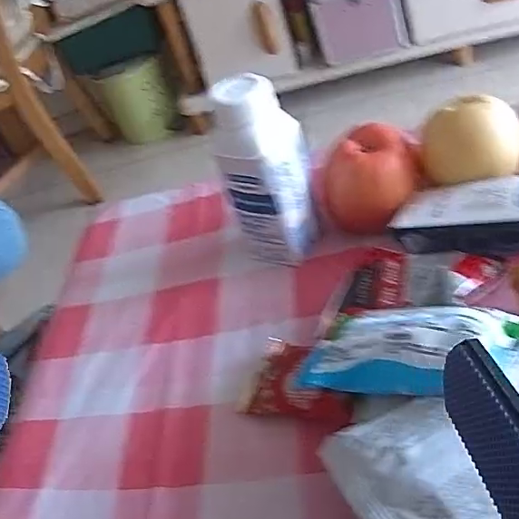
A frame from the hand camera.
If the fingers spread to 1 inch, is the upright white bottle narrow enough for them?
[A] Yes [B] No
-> [B] No
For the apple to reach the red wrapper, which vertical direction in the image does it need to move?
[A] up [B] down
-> [B] down
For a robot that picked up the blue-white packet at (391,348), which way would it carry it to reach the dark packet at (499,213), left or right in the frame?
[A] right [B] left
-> [A] right
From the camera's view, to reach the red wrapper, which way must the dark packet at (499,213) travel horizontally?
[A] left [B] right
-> [A] left
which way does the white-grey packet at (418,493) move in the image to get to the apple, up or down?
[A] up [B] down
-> [A] up
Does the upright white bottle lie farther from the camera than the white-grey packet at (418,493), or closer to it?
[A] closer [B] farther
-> [B] farther
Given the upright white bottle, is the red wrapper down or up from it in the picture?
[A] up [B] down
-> [B] down
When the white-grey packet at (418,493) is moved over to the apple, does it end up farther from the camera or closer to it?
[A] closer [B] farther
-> [B] farther
